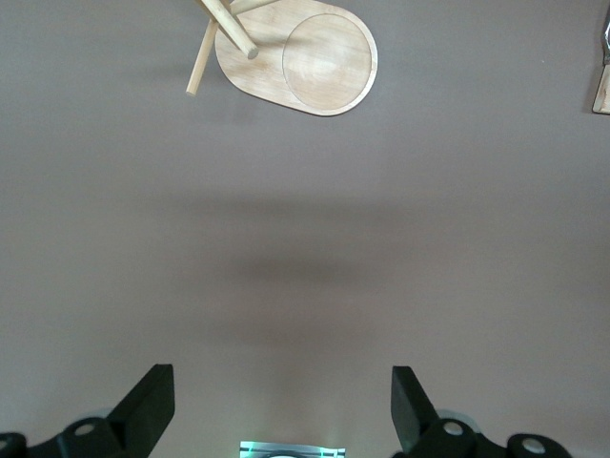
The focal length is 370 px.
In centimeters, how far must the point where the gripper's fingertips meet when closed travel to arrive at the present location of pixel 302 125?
41.2

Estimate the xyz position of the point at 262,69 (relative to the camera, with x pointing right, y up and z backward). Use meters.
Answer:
(-0.061, 0.220, -0.495)

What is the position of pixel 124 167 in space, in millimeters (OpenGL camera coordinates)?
(-267, 95, -534)

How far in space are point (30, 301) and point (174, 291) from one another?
239 mm

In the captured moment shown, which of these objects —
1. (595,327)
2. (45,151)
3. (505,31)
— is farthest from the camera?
(595,327)

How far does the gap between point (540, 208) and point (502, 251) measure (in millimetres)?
83

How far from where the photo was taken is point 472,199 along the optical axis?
21.50 inches

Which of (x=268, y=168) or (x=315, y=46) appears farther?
(x=268, y=168)

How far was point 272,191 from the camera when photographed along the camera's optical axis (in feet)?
1.78

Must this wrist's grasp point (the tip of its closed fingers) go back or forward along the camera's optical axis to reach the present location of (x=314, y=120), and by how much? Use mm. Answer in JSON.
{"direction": "forward", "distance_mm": 351}

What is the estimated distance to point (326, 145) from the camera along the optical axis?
20.67 inches

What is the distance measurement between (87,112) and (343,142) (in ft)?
1.19

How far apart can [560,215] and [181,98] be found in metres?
0.58

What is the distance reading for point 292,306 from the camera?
59.7 centimetres

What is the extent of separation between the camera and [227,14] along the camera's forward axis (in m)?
0.25

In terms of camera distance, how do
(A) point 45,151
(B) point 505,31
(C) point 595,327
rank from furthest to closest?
(C) point 595,327 > (A) point 45,151 > (B) point 505,31

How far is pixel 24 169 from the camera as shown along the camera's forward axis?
53.5 centimetres

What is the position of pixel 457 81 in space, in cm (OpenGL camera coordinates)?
(20.3, 20.6, -50.0)

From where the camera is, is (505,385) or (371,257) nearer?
(371,257)

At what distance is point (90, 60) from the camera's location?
0.49m

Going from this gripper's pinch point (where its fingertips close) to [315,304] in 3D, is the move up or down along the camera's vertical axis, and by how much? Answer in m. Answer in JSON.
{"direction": "down", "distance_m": 0.053}

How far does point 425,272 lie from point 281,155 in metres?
0.29

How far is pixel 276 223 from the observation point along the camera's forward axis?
557mm

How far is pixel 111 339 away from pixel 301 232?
0.37 meters

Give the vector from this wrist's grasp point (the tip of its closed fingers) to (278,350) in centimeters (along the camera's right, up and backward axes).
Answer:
(-3.9, -13.5, -45.6)

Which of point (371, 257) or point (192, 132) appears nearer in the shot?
point (192, 132)

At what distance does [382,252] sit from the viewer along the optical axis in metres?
0.57
